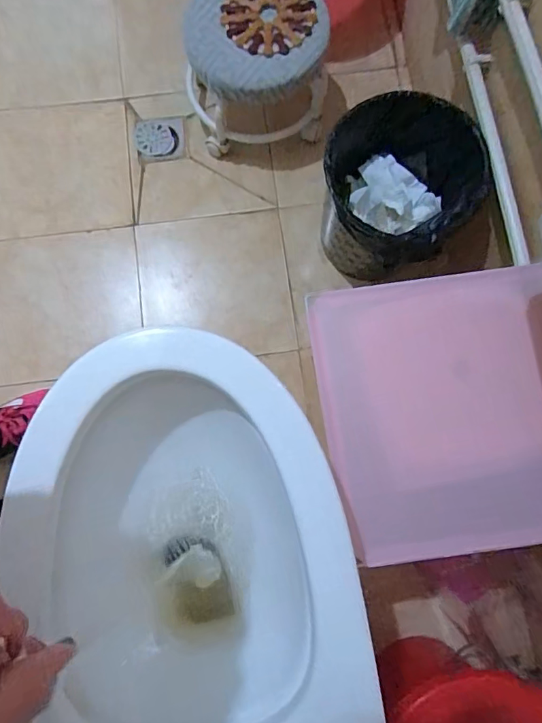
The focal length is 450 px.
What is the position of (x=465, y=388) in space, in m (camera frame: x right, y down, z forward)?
(0.249, 0.034, 0.594)

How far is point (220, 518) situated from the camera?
619 mm

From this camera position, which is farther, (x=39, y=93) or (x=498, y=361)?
(x=39, y=93)

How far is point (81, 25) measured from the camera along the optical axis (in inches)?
38.52

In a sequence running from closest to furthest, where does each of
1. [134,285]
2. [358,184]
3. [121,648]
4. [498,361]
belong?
[121,648] → [498,361] → [358,184] → [134,285]

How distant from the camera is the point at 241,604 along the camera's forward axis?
1.968ft

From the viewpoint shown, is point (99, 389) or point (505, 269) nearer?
point (99, 389)

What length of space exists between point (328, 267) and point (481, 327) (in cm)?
36.3

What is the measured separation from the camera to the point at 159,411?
57.0 cm

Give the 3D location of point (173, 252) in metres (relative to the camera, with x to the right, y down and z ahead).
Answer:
(-0.197, -0.221, 0.901)

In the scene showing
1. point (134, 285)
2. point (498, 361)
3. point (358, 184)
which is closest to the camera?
point (498, 361)

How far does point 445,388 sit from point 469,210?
271mm

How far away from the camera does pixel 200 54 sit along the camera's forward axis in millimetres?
764

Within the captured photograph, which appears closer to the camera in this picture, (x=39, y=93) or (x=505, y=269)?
(x=505, y=269)

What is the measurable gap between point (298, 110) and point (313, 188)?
0.147 m

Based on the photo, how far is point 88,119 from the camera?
3.102 ft

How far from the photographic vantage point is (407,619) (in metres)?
0.800

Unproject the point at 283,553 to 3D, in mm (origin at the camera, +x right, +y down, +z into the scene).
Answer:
(16, 255, 609)

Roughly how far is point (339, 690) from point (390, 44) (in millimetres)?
1111

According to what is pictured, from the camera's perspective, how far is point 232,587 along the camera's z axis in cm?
61.2

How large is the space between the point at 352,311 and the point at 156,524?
1.248 ft

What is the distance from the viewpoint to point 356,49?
96.7cm

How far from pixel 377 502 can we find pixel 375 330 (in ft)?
0.727
